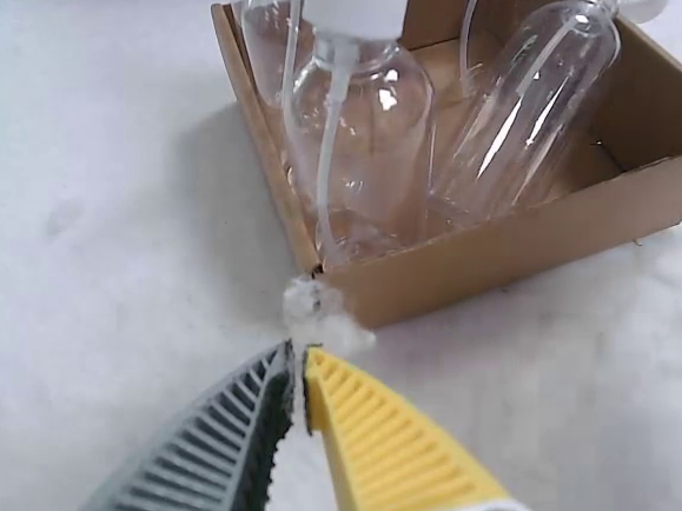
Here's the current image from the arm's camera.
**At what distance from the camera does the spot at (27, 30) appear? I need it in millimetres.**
About 342 mm

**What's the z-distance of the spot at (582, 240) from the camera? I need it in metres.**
About 0.202 m

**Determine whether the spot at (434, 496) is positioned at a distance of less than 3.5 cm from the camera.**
No

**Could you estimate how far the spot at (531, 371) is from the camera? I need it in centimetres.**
About 18.7 cm

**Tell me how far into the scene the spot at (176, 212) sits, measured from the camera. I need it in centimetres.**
About 24.2 cm

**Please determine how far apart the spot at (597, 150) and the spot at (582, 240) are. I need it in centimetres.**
About 6.3 cm

